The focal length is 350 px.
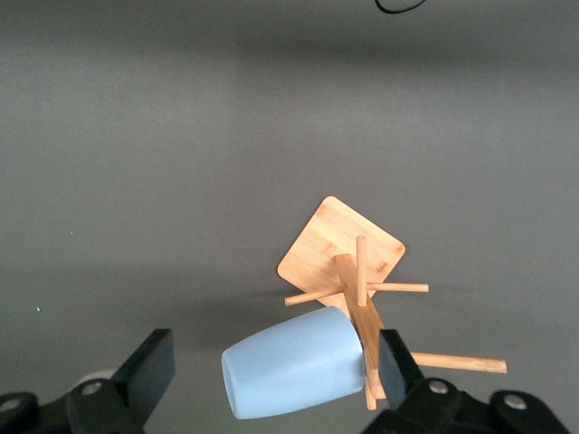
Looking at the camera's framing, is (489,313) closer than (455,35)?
No

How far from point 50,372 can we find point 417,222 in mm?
711

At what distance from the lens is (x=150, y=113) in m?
0.57

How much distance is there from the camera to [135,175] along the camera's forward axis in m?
0.59

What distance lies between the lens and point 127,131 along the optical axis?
0.58 metres

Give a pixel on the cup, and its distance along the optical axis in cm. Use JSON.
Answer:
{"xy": [294, 372], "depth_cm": 27.3}

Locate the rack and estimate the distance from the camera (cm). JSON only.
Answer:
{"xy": [348, 271], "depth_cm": 49.6}

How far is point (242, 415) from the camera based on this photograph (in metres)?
0.27

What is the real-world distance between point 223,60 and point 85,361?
1.916 ft

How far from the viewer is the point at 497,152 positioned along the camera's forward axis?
57.2 centimetres

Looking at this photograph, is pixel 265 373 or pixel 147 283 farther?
pixel 147 283

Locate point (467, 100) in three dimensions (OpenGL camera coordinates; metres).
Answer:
(0.284, 0.191, -0.563)

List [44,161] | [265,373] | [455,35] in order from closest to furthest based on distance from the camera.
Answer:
1. [265,373]
2. [455,35]
3. [44,161]

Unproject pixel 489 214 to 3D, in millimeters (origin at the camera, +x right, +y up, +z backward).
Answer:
(333, 6, -585)

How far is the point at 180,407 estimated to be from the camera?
25.13 inches

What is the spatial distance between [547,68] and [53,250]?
2.880 ft

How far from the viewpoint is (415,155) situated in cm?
57.5

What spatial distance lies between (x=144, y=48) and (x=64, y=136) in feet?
0.66

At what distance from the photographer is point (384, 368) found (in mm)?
147
